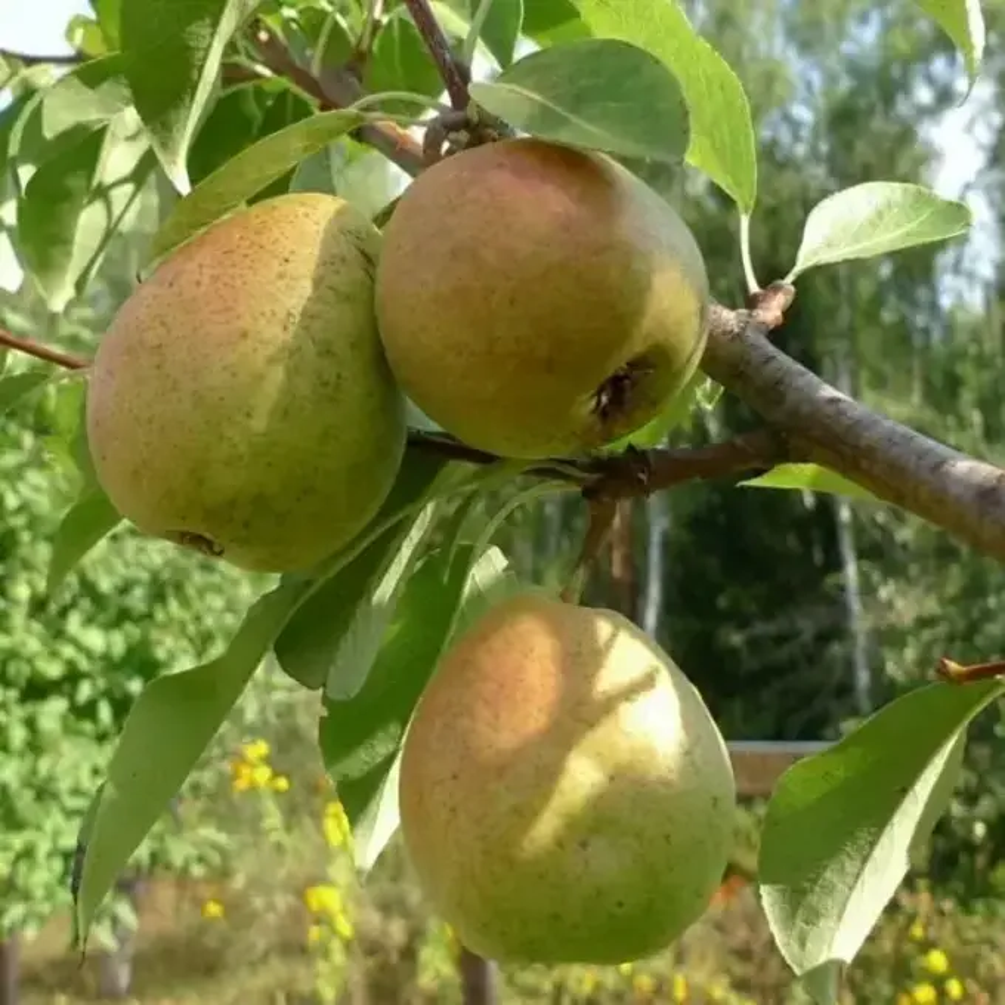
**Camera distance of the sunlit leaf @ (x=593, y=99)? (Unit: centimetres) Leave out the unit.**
40.5

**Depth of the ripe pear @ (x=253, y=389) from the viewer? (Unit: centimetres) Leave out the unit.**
40.0

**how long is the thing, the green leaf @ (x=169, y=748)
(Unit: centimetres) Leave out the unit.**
8.6

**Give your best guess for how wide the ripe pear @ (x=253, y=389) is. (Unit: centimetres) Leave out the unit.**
5.7

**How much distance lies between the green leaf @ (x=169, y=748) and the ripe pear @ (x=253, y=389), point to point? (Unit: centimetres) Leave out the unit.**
10.3

